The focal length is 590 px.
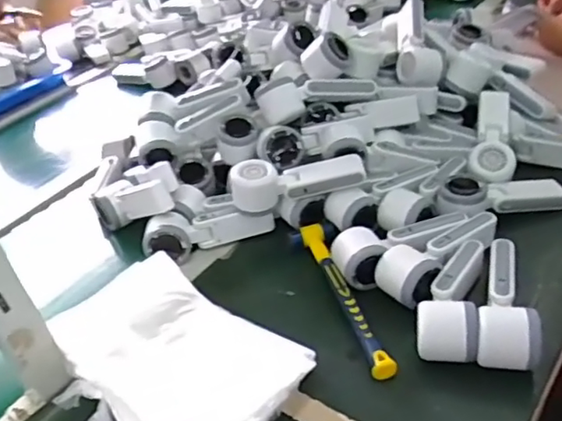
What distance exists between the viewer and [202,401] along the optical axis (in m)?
0.515

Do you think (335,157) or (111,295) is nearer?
(111,295)

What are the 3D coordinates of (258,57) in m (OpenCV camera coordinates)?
(-0.036, -0.242, 0.938)

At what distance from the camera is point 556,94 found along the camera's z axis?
3.532 feet

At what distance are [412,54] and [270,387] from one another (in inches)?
21.48

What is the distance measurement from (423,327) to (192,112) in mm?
465

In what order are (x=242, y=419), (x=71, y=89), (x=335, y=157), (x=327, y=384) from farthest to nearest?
(x=71, y=89), (x=335, y=157), (x=327, y=384), (x=242, y=419)

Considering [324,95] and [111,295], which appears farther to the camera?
[324,95]

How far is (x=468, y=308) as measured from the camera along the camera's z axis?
564 mm

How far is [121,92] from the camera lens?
50.79 inches

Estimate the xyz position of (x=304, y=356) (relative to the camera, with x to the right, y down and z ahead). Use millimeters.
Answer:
(23, 143, 570)

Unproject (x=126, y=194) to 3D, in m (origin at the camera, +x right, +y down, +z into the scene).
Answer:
(-0.206, -0.021, 0.785)

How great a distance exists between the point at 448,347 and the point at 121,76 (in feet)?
3.200

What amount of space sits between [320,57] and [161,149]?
10.14 inches

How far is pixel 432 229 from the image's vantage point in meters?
0.671

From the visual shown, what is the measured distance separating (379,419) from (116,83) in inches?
39.03

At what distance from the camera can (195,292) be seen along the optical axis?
24.68 inches

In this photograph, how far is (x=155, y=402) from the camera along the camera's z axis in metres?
0.516

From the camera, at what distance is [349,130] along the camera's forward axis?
791mm

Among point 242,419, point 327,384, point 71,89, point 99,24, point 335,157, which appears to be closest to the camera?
point 242,419

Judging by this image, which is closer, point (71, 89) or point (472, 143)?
point (472, 143)

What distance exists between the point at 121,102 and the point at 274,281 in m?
0.742

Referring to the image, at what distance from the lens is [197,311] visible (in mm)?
601
